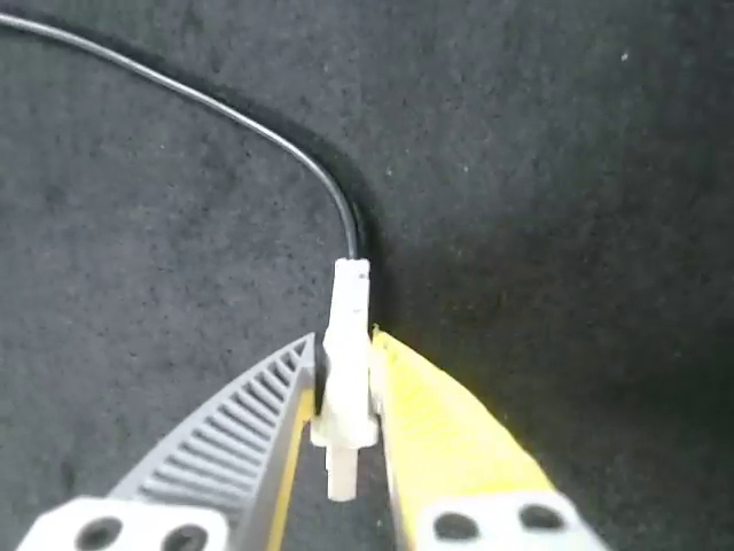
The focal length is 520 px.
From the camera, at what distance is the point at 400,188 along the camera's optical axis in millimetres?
119

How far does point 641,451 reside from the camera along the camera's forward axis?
0.121 meters

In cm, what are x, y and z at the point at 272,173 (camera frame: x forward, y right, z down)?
(12.4, -2.0, -2.3)

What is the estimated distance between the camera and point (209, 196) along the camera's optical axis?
12.8cm

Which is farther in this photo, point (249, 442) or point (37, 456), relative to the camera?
point (37, 456)

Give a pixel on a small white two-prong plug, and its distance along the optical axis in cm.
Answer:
[350,297], 12.0 cm

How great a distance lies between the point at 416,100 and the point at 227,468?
0.273 ft

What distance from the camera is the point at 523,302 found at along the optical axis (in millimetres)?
119

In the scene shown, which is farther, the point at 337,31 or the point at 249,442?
the point at 337,31

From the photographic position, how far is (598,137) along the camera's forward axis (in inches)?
4.33

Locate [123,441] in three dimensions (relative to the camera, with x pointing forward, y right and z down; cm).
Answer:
(14.7, -6.5, 4.8)

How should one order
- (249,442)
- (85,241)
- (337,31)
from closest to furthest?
(249,442)
(337,31)
(85,241)

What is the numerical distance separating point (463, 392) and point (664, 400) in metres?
0.050

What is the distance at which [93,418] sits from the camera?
147 mm

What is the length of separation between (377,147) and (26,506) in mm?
151

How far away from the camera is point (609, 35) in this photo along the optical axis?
106mm

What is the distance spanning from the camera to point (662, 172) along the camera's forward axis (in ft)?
0.358

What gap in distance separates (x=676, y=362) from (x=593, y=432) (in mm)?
24
